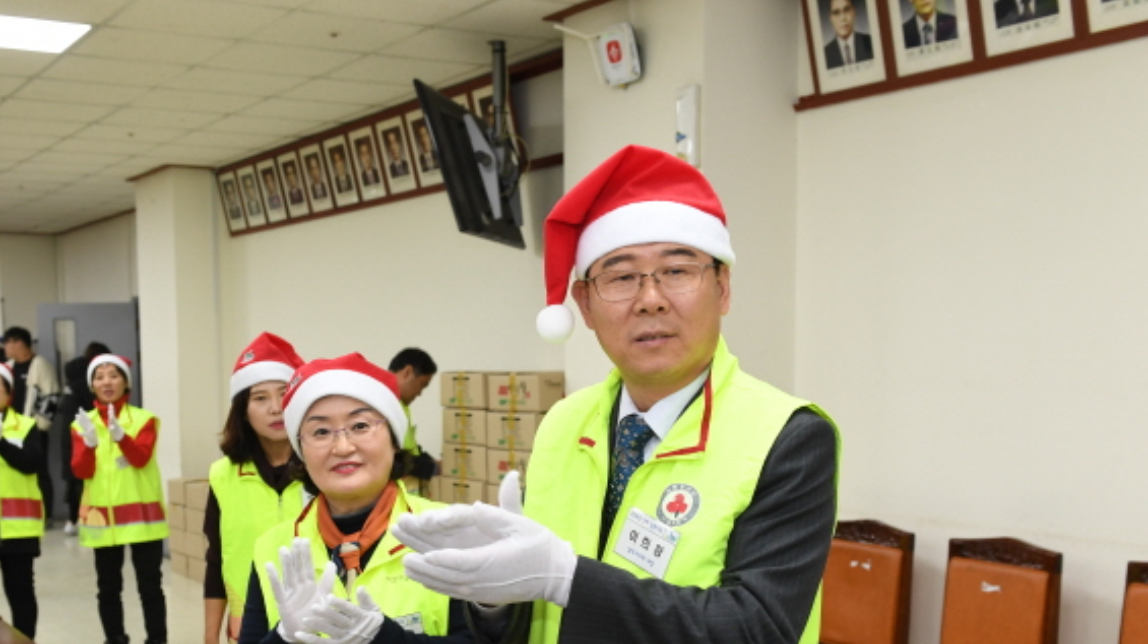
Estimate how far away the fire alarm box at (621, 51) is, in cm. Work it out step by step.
Endpoints: (612, 26), (625, 86)
Actual size ~ 23.9 cm
Size in pixels = sqrt((625 - 612)**2 + (86 - 26)**2) = 61 px
Focal length ~ 1260 px
Depth = focal length * actual size / size in pixels = 1260 * 23.9 / 61 = 493.7 cm
